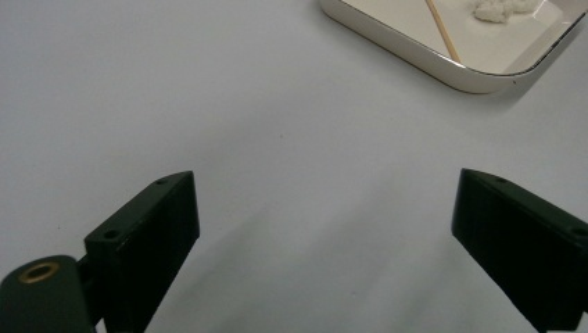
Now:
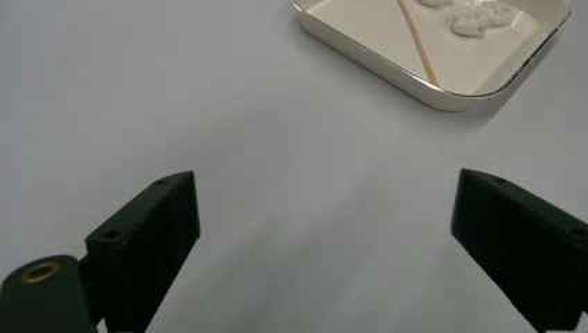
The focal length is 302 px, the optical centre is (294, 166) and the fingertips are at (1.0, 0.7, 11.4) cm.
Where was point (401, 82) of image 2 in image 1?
[425, 62]
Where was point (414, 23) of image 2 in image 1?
[436, 8]
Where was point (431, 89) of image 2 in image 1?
[456, 67]
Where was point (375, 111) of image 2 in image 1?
[397, 91]
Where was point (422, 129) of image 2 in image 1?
[446, 110]
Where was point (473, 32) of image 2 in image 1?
[497, 18]
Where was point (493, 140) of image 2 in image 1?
[520, 123]
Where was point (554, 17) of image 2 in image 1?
[577, 5]
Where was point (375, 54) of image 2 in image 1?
[399, 33]
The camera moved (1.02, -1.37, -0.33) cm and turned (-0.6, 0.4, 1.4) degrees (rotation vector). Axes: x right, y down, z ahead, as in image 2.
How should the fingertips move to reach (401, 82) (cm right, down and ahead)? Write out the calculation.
In image 1: (425, 62)
Lens distortion: small
Without the rotation = (425, 62) rotated by (0.6, -0.4, -1.4) degrees = (420, 56)
Parallax in y = 56 - 82 = -26 px
Pixels from centre = 56 - 166 = -110 px
Depth = (focal length · move down - pixels from centre · move ahead) / parallax = (302 · (-1.37) - (-110) · (-0.33)) / (-26) = (-413.74 - 36.3) / (-26) = -450.04 / (-26) = 17.3 cm
Right of the camera = (x - centre x) · depth / focal length = (401 - 294) · 17.3 / 302 = 6.1 cm
Down from the camera = (y - centre y) · depth / focal length = (82 - 166) · 17.3 / 302 = -4.8 cm
Offset = (right, down, depth) - fingertips = (6.1, -4.8, 17.3) - (1.0, 0.7, 11.4) = (5.1, -5.5, 5.9) cm
Between the fingers? no
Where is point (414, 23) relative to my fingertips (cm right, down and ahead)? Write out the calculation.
In image 1: (436, 8)
Lens distortion: small
Without the rotation = (436, 8) rotated by (0.6, -0.4, -1.4) degrees = (430, 1)
Parallax in y = 1 - 23 = -22 px
Pixels from centre = 1 - 166 = -165 px
Depth = (focal length · move down - pixels from centre · move ahead) / parallax = (302 · (-1.37) - (-165) · (-0.33)) / (-22) = (-413.74 - 54.45) / (-22) = -468.19 / (-22) = 21.3 cm
Right of the camera = (x - centre x) · depth / focal length = (414 - 294) · 21.3 / 302 = 8.5 cm
Down from the camera = (y - centre y) · depth / focal length = (23 - 166) · 21.3 / 302 = -10.1 cm
Offset = (right, down, depth) - fingertips = (8.5, -10.1, 21.3) - (1.0, 0.7, 11.4) = (7.5, -10.8, 9.9) cm
Between the fingers? no
